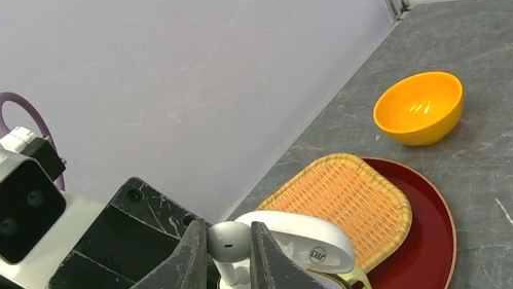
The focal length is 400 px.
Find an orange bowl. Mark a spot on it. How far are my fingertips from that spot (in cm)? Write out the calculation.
Where the fingertips would meet: pixel (231, 231), depth ≈ 14.9 cm
Orange bowl: pixel (419, 108), depth ≈ 55.0 cm
Ahead = object depth - fingertip depth = 55.0 - 14.9 = 40.1 cm
Right of the fingertips ≈ 25.4 cm
Down from the fingertips ≈ -11.3 cm
Total distance = √(ahead² + right² + down²) = √(40.1² + 25.4² + (-11.3)²) = 48.8 cm
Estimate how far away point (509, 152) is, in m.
0.460
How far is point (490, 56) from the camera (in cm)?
57.7
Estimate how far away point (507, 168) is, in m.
0.450
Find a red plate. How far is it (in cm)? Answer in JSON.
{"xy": [415, 275], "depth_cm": 42.8}
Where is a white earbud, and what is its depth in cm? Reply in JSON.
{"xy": [228, 239], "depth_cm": 14.6}
